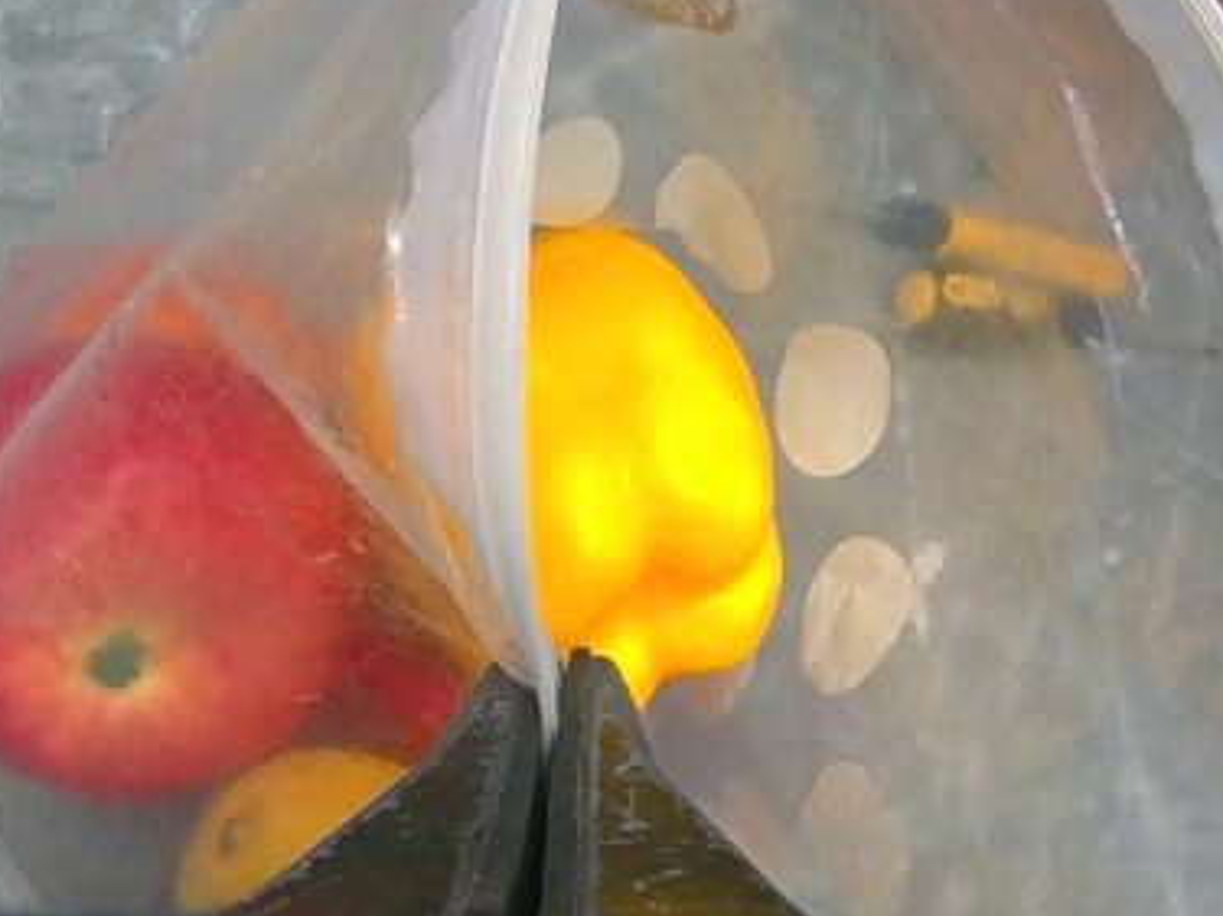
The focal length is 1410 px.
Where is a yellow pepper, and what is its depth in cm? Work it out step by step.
Location: (650, 422)
Endpoints: (629, 231), (669, 679)
Apparent span = sqrt((669 - 629)^2 + (679 - 231)^2) = 450 px
Real span ≈ 7.4 cm
Depth = focal length * real span / apparent span = 1410 * 7.4 / 450 = 23.2 cm
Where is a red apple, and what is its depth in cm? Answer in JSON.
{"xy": [112, 607], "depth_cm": 21.8}
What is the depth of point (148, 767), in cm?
22.3
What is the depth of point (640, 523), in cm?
21.9
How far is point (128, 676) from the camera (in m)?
0.219
